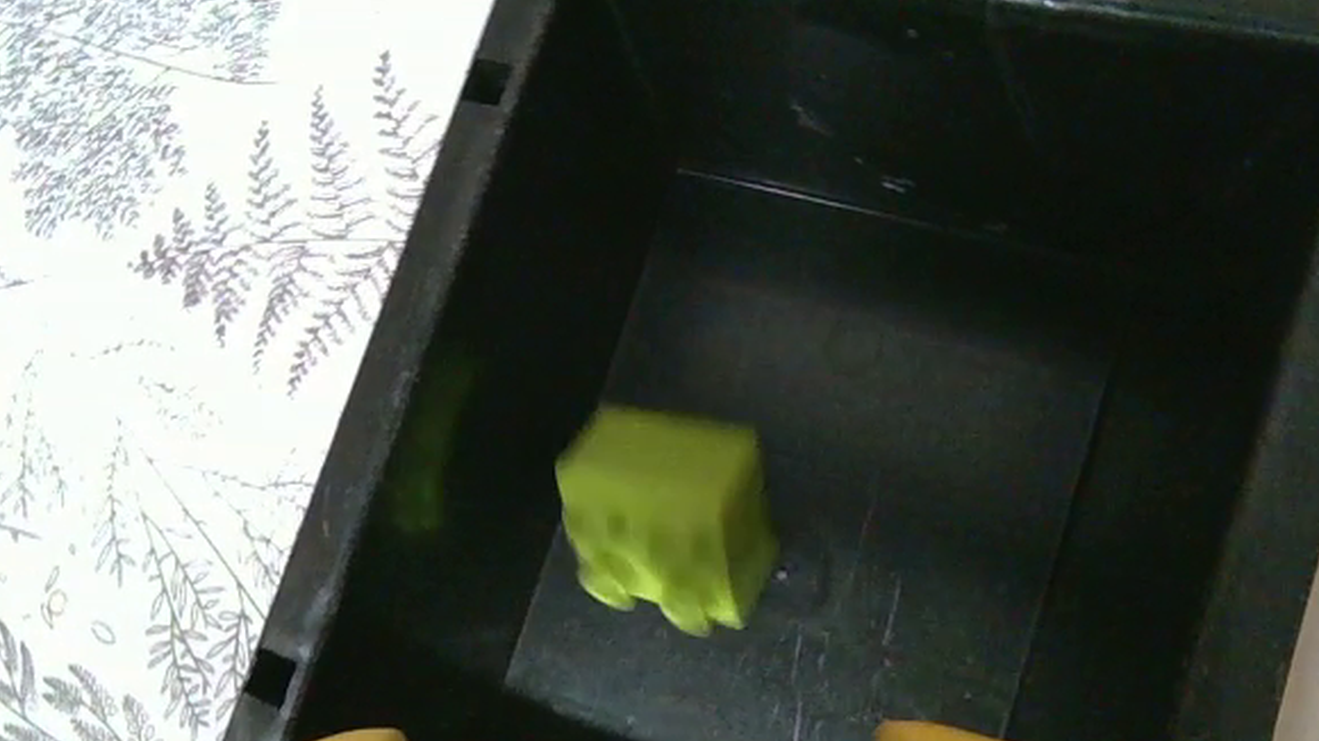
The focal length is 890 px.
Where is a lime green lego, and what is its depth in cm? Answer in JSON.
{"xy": [667, 517], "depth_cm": 15.0}
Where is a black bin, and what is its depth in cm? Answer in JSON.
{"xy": [922, 430], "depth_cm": 17.9}
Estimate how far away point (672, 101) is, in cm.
16.3
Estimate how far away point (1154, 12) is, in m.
0.11
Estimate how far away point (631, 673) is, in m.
0.18
